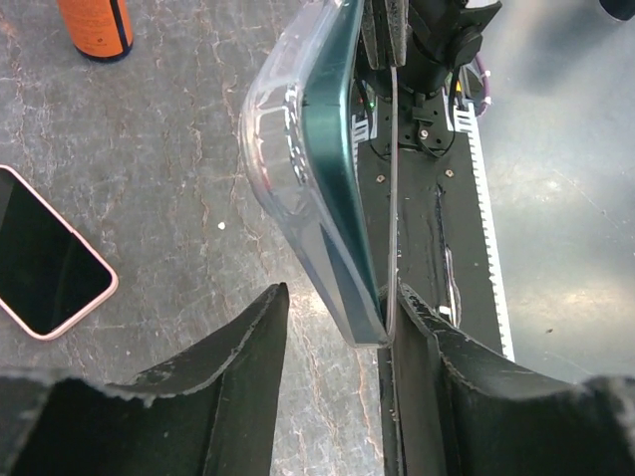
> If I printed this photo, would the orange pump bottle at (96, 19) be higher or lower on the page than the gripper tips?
higher
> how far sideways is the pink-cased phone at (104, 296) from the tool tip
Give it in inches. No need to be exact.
left: 8 inches
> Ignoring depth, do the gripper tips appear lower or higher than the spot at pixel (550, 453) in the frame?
higher
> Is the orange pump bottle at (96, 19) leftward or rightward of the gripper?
left
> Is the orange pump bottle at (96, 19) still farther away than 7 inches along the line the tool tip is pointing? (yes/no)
yes
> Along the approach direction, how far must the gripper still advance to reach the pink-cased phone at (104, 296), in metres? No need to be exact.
0.11 metres
